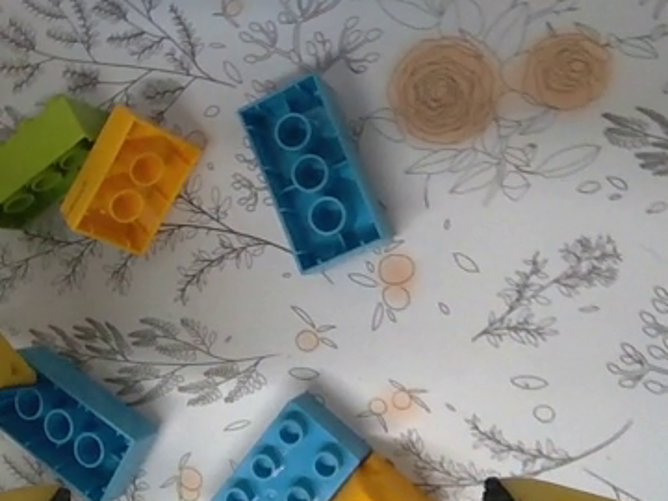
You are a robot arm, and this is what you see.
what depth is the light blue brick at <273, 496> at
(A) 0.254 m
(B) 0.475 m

A

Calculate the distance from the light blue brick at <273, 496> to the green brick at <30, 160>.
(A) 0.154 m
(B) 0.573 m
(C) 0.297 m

A

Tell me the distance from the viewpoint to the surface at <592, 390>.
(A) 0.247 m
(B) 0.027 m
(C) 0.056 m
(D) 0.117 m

A

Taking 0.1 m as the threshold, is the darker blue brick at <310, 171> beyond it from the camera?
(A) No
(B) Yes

B

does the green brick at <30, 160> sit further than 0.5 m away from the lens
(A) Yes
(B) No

B

